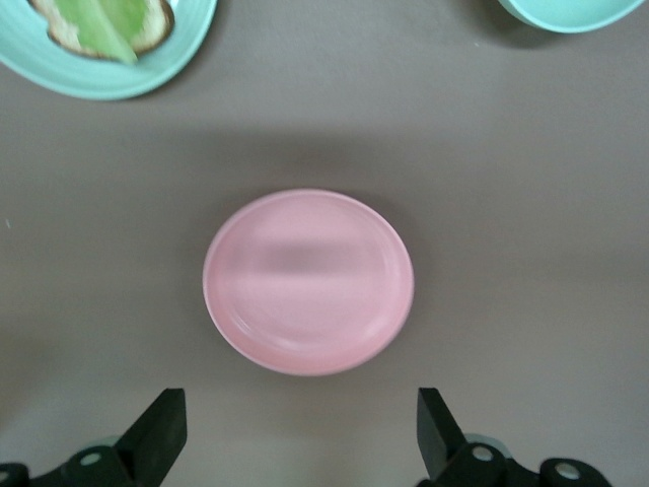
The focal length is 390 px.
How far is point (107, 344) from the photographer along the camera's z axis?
415mm

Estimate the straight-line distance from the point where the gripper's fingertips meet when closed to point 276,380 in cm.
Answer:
29.9

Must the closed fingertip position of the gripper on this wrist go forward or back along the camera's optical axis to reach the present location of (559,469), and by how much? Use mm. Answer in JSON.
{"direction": "back", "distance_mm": 69}

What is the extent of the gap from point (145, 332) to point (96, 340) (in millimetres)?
53

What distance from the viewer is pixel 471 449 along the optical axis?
10.6cm

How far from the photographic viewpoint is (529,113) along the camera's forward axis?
0.34 metres

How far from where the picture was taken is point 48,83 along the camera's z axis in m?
0.30

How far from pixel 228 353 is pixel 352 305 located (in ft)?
0.48

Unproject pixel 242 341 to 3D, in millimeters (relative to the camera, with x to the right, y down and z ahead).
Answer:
(-86, 95, 399)

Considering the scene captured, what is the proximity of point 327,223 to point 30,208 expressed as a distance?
0.27 meters

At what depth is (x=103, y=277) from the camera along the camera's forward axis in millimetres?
385

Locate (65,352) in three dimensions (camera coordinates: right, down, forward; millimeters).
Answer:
(-280, 112, 416)

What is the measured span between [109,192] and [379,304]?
27.7 cm

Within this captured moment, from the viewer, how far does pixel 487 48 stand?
321mm

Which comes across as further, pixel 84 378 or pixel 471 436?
pixel 471 436

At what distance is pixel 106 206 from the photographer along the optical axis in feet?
1.17

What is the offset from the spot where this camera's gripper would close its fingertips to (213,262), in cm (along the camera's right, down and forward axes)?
(-9.5, -4.9, 20.0)

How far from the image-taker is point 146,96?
323 millimetres

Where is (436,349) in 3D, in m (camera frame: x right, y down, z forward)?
(0.122, 0.113, 0.438)

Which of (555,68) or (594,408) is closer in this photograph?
(555,68)

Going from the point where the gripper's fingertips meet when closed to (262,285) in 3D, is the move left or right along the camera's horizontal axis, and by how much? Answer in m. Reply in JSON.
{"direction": "left", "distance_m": 0.055}

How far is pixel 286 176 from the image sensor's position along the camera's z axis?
1.166ft

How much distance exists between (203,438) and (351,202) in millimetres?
347

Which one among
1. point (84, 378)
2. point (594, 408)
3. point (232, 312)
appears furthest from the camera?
point (594, 408)

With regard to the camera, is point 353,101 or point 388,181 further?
point 388,181

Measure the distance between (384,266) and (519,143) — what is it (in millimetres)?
166

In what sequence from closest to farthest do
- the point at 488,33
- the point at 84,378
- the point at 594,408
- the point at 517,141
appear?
1. the point at 488,33
2. the point at 517,141
3. the point at 84,378
4. the point at 594,408
